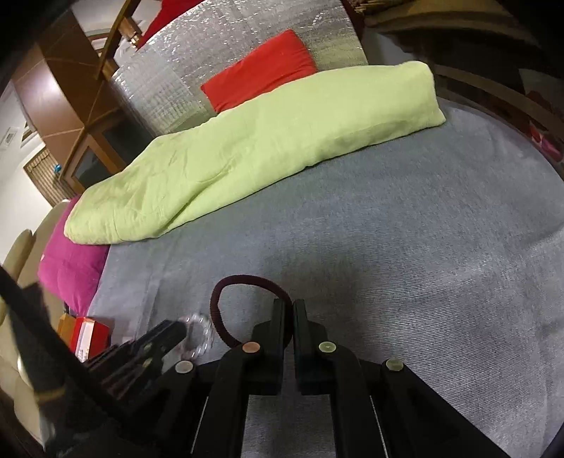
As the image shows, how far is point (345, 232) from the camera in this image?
0.191 meters

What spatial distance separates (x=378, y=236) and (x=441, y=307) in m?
0.081

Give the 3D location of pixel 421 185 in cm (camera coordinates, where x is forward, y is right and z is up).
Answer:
(18.4, 13.8, 6.4)

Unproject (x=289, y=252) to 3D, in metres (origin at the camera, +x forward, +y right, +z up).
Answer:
(0.205, 0.004, -0.004)

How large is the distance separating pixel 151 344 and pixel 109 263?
47.4cm

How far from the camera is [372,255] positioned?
16.6cm

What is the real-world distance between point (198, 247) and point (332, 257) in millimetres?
189

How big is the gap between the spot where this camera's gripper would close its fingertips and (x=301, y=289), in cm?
4.7

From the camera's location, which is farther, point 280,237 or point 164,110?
point 164,110

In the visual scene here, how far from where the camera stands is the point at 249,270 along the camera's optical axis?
213 mm

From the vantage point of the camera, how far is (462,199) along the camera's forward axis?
15.3 cm

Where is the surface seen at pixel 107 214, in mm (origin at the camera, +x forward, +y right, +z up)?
(351, -389, 73)

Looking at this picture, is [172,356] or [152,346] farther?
[172,356]

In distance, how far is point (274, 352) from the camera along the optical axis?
7.8 centimetres

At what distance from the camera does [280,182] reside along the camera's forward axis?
28.8cm

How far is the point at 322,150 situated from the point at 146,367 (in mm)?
288

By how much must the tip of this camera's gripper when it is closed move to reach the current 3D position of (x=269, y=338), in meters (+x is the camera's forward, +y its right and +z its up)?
(-0.044, -0.008, -0.001)

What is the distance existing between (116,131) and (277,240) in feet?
3.339

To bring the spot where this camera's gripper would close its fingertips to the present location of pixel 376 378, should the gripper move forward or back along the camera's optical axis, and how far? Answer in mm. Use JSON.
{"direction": "back", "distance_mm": 68}

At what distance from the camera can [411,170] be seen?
20.1cm

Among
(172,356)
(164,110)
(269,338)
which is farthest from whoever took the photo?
(164,110)

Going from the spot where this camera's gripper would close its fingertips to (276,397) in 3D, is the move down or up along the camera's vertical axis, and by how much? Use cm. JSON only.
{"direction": "down", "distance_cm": 6.9}

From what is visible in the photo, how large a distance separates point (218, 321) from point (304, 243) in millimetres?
114

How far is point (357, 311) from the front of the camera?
145 mm

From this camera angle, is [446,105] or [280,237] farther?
[446,105]

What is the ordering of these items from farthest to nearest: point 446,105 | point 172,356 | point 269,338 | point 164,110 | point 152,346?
1. point 164,110
2. point 446,105
3. point 172,356
4. point 152,346
5. point 269,338

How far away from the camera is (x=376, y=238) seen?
174 mm
